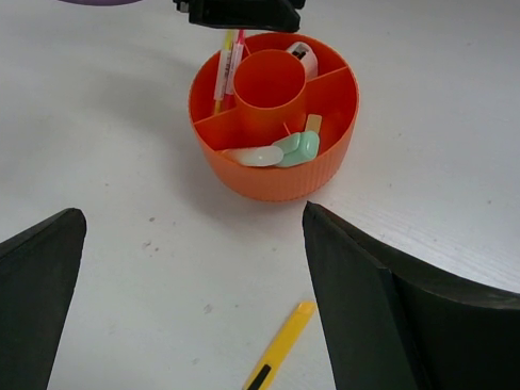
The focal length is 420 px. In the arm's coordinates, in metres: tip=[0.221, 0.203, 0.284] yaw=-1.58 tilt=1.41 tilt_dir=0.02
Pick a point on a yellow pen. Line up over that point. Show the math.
Yellow pen: at (267, 366)
Where the gripper would land: (258, 331)
Error right in the image ≈ 0.006 m
Error up in the image ≈ -0.028 m
Image right, in the arm's axes = (cos(yaw), sin(yaw)) = (cos(-1.58), sin(-1.58)) = (-0.009, -1.000)
Image up, in the arm's axes = (-sin(yaw), cos(yaw)) = (1.000, -0.009)
Move = error right × image right + error up × image up = 0.006 × (-0.009, -1.000) + (-0.028) × (1.000, -0.009) = (-0.028, -0.006) m
Goal = tip + move = (0.221, 0.203) + (-0.028, -0.006) = (0.193, 0.197) m
Distance to move = √((-0.028)² + (-0.006)²) = 0.029 m
Already lined up (within 0.02 m)? 0.029 ≥ 0.02, so no
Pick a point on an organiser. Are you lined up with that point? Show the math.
Organiser: at (265, 112)
Where the gripper would land: (258, 331)
Error right in the image ≈ 0.026 m
Error up in the image ≈ 0.144 m
Image right, in the arm's axes = (cos(yaw), sin(yaw)) = (cos(-1.58), sin(-1.58)) = (-0.009, -1.000)
Image up, in the arm's axes = (-sin(yaw), cos(yaw)) = (1.000, -0.009)
Move = error right × image right + error up × image up = 0.026 × (-0.009, -1.000) + 0.144 × (1.000, -0.009) = (0.144, -0.027) m
Goal = tip + move = (0.221, 0.203) + (0.144, -0.027) = (0.365, 0.176) m
Distance to move = √(0.144² + (-0.027)²) = 0.147 m
Lined up (within 0.02 m)? 0.147 ≥ 0.02, so no
